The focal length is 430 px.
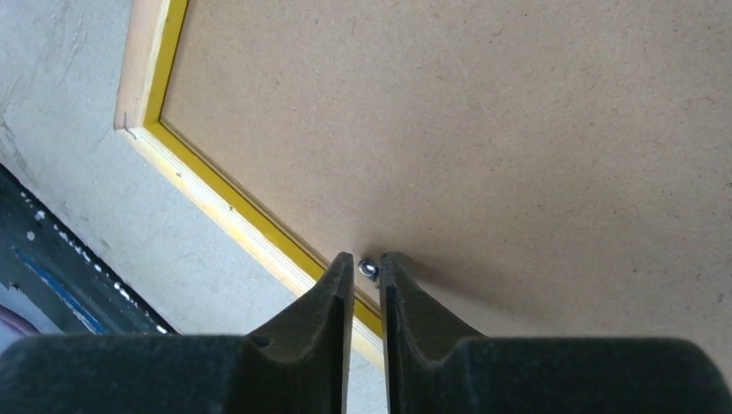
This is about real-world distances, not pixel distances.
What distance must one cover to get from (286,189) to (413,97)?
0.209ft

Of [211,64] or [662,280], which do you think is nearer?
[662,280]

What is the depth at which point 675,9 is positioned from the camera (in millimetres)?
91

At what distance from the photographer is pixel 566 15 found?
0.330ft

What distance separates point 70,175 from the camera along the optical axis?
0.804ft

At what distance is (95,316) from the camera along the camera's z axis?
0.306 meters

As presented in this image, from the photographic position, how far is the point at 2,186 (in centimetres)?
28.5

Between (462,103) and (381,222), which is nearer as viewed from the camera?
(462,103)

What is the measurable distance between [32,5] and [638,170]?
0.250 metres

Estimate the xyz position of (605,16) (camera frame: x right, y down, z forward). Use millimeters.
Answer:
(54, -43, 97)

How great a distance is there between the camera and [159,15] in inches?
5.75

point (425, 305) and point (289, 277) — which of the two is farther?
point (289, 277)

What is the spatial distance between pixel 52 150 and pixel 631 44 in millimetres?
277

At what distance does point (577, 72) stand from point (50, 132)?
0.853ft

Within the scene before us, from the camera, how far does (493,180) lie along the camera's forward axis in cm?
12.5

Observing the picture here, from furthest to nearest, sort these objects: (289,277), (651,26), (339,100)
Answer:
(289,277) > (339,100) > (651,26)

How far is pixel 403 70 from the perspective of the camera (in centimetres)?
12.4

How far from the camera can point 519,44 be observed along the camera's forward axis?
0.353ft

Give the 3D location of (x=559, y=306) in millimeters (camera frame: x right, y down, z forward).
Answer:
(60, 31, 132)

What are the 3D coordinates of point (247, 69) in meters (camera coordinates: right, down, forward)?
(-0.041, -0.047, 0.150)

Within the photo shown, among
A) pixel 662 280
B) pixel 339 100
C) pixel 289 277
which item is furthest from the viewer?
pixel 289 277

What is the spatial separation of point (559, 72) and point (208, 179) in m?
0.134

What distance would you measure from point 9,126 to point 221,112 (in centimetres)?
17.9
